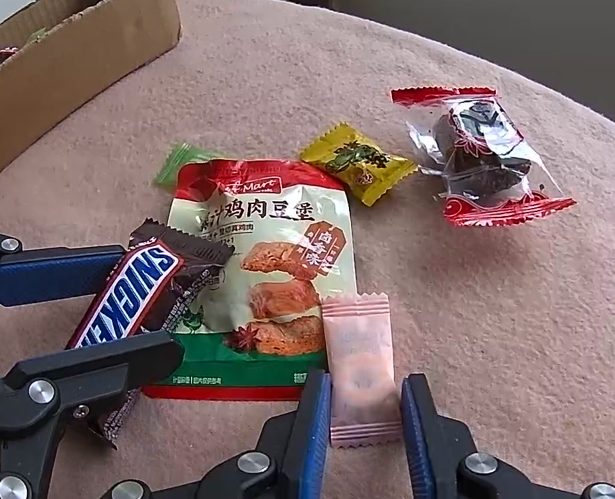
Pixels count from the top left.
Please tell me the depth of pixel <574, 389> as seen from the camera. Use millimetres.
114 mm or so.

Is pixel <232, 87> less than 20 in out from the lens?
Yes

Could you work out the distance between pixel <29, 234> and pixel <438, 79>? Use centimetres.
I get 23.8 cm.

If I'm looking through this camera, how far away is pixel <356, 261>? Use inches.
About 6.0 in from the camera.

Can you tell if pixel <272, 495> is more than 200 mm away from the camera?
No

